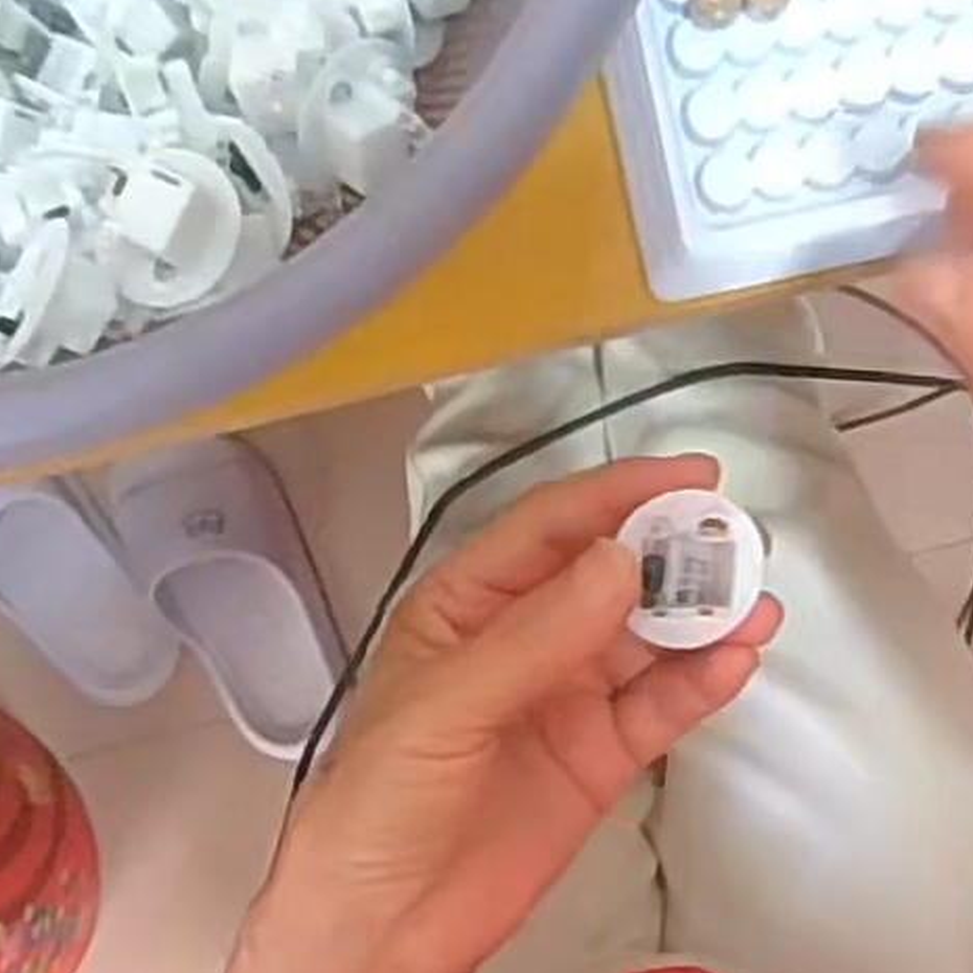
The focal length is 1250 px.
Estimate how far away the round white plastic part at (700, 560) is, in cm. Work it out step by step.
Edges: (691, 488), (691, 651)
True size ≈ 3.5 cm
Size in the image = 651 - 488 = 163 px
Distance from the camera = focal length * true size / size in the image = 1250 * 3.5 / 163 = 26.8 cm
